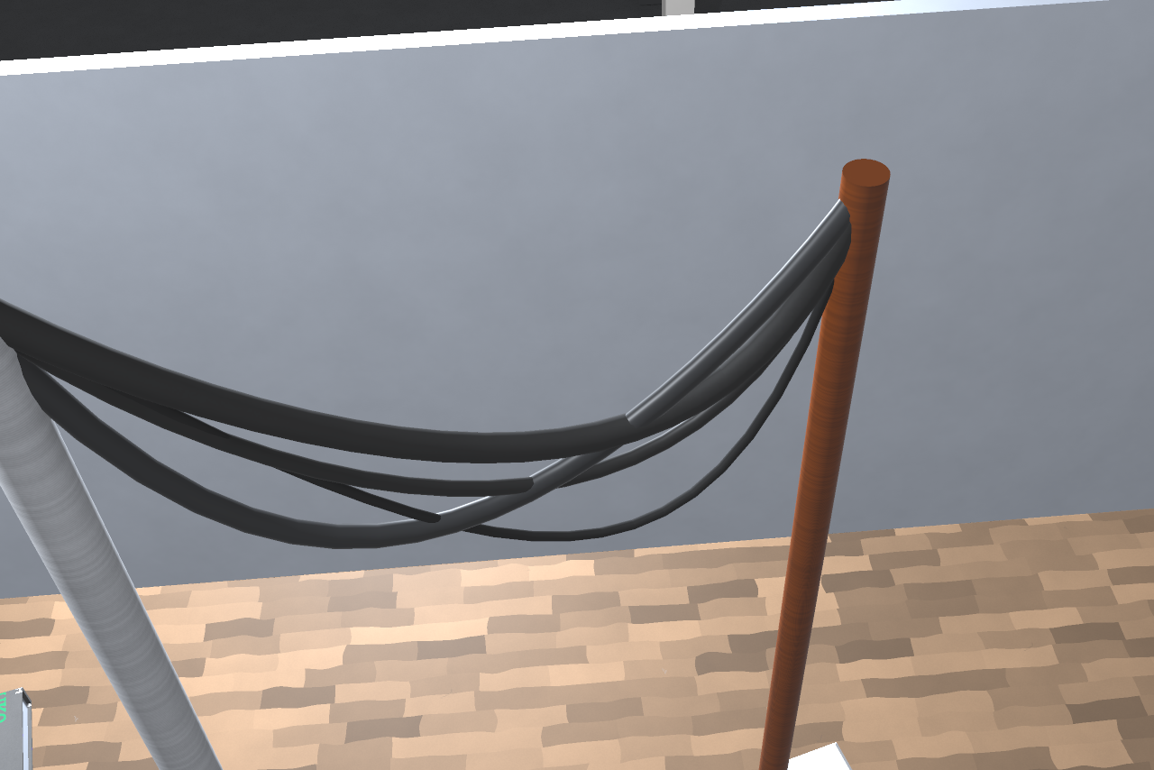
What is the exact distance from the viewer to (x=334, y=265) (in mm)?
994

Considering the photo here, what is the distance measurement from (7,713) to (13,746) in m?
0.02

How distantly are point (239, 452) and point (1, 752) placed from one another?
0.45 meters

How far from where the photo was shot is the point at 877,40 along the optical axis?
885 millimetres

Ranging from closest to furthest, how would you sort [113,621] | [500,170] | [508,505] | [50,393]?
[50,393] → [113,621] → [508,505] → [500,170]

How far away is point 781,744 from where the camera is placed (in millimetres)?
540

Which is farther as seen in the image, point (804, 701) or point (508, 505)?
point (804, 701)

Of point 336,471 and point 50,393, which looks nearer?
point 50,393

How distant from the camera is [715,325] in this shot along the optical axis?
1070 millimetres

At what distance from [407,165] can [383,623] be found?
36.5 cm

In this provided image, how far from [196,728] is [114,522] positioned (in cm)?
86.9

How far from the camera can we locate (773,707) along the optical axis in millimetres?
523

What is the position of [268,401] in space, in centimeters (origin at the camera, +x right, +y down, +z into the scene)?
(-7.9, 0.4, 31.7)

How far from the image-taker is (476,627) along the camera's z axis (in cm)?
73.2

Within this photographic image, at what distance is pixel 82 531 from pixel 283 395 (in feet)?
2.59

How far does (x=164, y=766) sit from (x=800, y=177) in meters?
0.71

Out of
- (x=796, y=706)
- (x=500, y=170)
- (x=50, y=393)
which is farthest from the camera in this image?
(x=500, y=170)

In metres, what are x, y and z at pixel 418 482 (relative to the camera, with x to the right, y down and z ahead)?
(-0.045, 0.028, 0.355)

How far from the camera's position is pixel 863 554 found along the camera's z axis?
0.76 metres

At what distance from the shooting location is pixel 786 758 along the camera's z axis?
0.55m

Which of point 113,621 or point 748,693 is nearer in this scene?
point 113,621

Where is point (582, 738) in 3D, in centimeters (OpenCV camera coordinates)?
(0.3, 19.4, 67.8)

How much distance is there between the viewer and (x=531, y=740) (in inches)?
26.71
